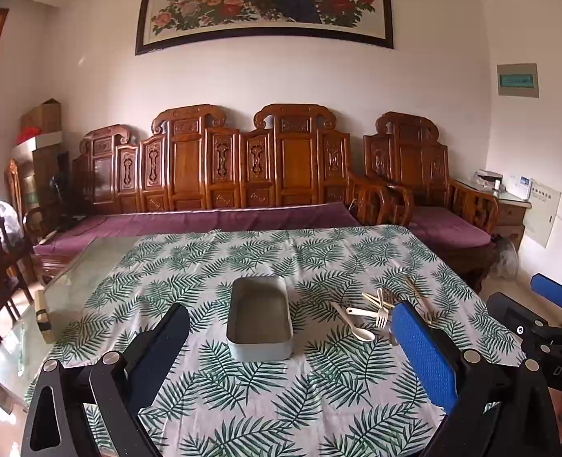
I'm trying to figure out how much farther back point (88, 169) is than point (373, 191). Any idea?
0.29 meters
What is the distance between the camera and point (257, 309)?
0.55 meters
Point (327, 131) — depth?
1.50 meters
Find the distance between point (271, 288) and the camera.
0.59 meters
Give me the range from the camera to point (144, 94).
1.38 meters
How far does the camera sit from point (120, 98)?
1.37 meters
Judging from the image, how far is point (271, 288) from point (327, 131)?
1.22 meters
